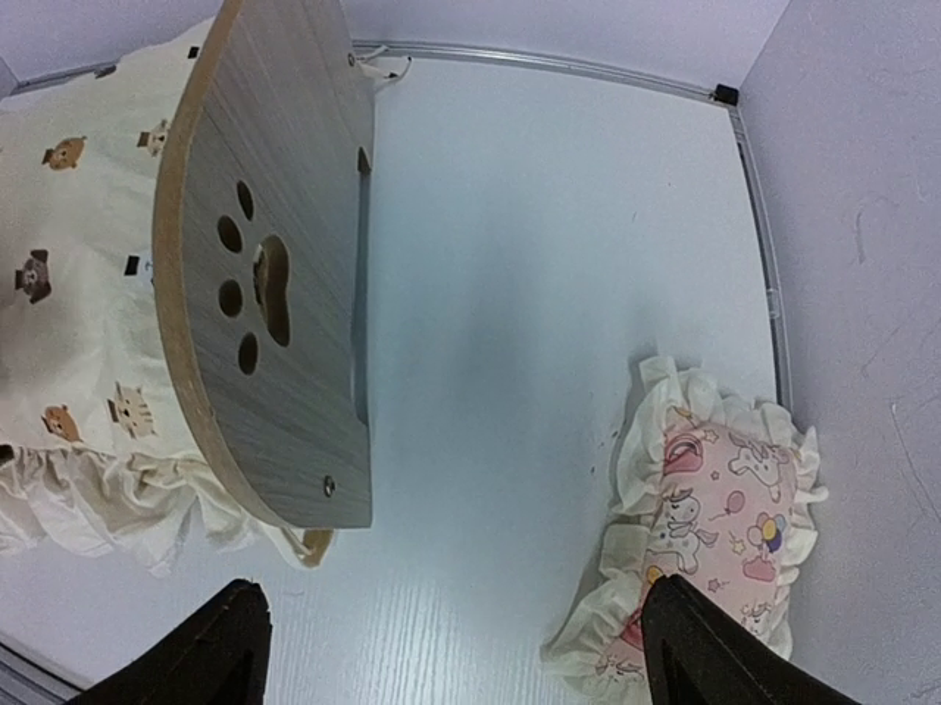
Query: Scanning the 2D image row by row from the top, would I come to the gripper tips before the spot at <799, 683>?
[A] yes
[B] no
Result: A
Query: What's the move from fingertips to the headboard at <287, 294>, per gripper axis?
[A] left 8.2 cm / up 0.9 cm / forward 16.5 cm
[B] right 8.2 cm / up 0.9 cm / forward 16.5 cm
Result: A
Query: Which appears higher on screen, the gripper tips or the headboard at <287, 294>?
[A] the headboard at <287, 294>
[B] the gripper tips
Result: A
